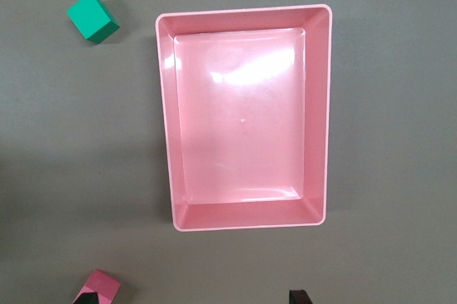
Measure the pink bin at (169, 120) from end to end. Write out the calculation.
Physical size: about 32.3 cm
Edges: (243, 10), (255, 227)
Size in the image = sqrt((255 - 243)^2 + (227 - 10)^2) = 217 px
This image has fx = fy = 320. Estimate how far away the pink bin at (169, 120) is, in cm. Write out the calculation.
Distance from the camera = focal length * physical size / size in the image = 320 * 32.3 / 217 = 47.6 cm
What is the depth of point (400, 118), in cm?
55.9
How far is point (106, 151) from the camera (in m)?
0.583
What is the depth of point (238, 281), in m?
0.649
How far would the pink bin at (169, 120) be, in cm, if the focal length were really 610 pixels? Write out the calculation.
Distance from the camera = focal length * physical size / size in the image = 610 * 32.3 / 217 = 90.8 cm
